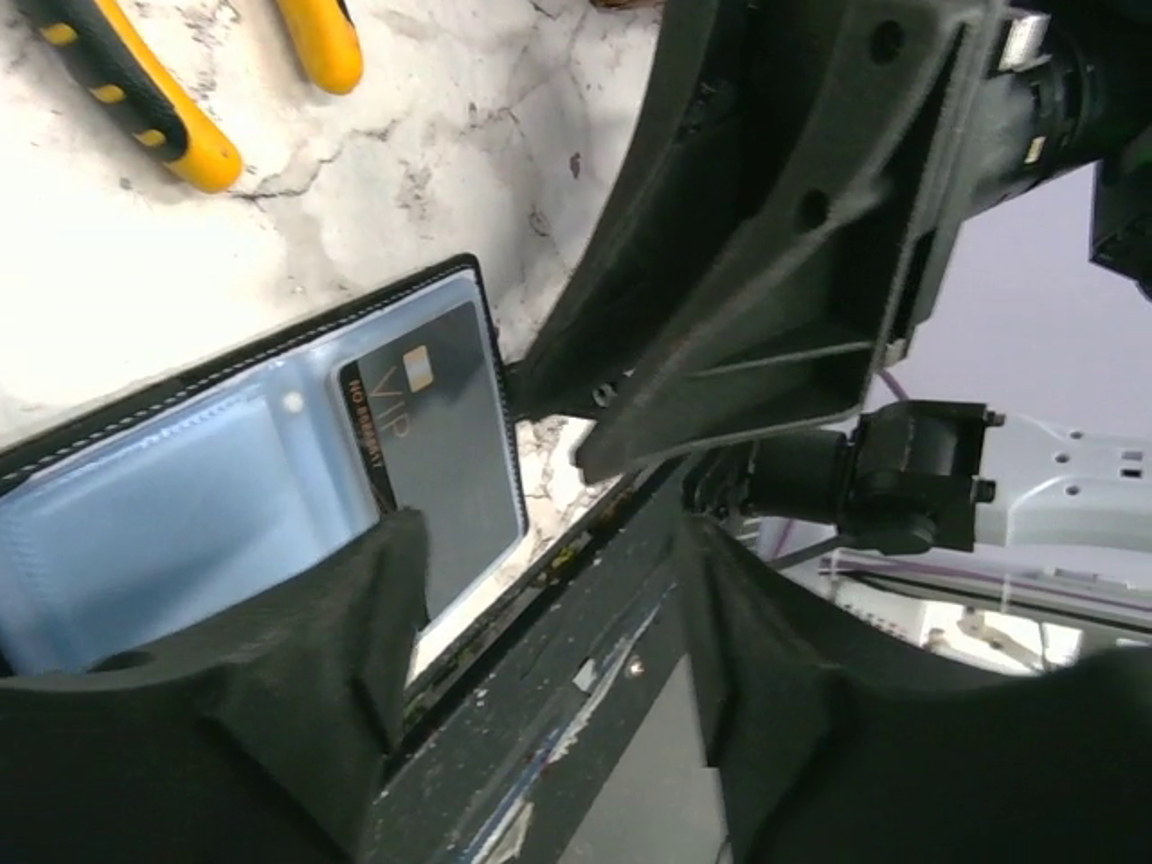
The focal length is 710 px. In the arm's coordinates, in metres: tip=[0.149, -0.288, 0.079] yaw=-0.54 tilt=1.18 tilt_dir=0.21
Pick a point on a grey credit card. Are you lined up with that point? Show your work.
Grey credit card: pixel (422, 396)
Where the gripper would land if lowered vertically: (350, 493)
Gap right in the picture ≈ 0.026 m
Gap up in the picture ≈ 0.021 m
Picture right, in the arm's axes = (cos(yaw), sin(yaw)) = (cos(-0.54), sin(-0.54)) = (0.858, -0.514)
Picture up, in the arm's axes = (-sin(yaw), cos(yaw)) = (0.514, 0.858)
Move = gap right × picture right + gap up × picture up = 0.026 × (0.858, -0.514) + 0.021 × (0.514, 0.858) = (0.033, 0.005) m
Goal = tip + move = (0.149, -0.288) + (0.033, 0.005) = (0.182, -0.283) m
Distance to move = √(0.033² + 0.005²) = 0.033 m
Lined up (within 0.02 m)? 0.033 ≥ 0.02, so no
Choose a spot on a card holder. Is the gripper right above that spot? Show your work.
Card holder: pixel (209, 499)
Where the gripper would land if lowered vertically: (350, 493)
Gap right in the picture ≈ -0.037 m
Gap up in the picture ≈ 0.007 m
Picture right, in the arm's axes = (cos(yaw), sin(yaw)) = (cos(-0.54), sin(-0.54)) = (0.858, -0.514)
Picture up, in the arm's axes = (-sin(yaw), cos(yaw)) = (0.514, 0.858)
Move = gap right × picture right + gap up × picture up = -0.037 × (0.858, -0.514) + 0.007 × (0.514, 0.858) = (-0.028, 0.025) m
Goal = tip + move = (0.149, -0.288) + (-0.028, 0.025) = (0.121, -0.263) m
Distance to move = √((-0.028)² + 0.025²) = 0.038 m
Lined up (within 0.02 m)? 0.038 ≥ 0.02, so no
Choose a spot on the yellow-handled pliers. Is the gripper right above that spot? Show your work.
Yellow-handled pliers: pixel (110, 62)
Where the gripper would land if lowered vertically: (350, 493)
Gap right in the picture ≈ -0.051 m
Gap up in the picture ≈ 0.086 m
Picture right, in the arm's axes = (cos(yaw), sin(yaw)) = (cos(-0.54), sin(-0.54)) = (0.858, -0.514)
Picture up, in the arm's axes = (-sin(yaw), cos(yaw)) = (0.514, 0.858)
Move = gap right × picture right + gap up × picture up = -0.051 × (0.858, -0.514) + 0.086 × (0.514, 0.858) = (0.000, 0.100) m
Goal = tip + move = (0.149, -0.288) + (0.000, 0.100) = (0.149, -0.188) m
Distance to move = √(0.000² + 0.100²) = 0.100 m
Lined up (within 0.02 m)? 0.100 ≥ 0.02, so no
